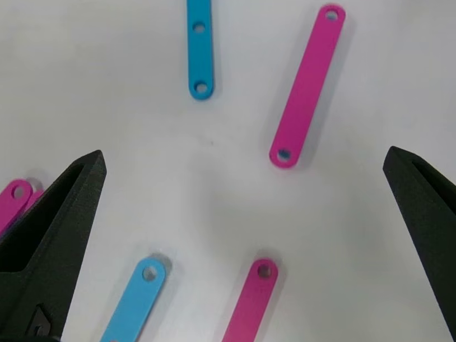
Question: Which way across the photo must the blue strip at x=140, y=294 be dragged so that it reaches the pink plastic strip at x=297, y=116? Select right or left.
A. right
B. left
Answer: A

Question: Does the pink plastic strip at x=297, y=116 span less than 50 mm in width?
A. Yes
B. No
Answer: A

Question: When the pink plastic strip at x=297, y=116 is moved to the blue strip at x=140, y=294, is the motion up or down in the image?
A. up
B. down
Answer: B

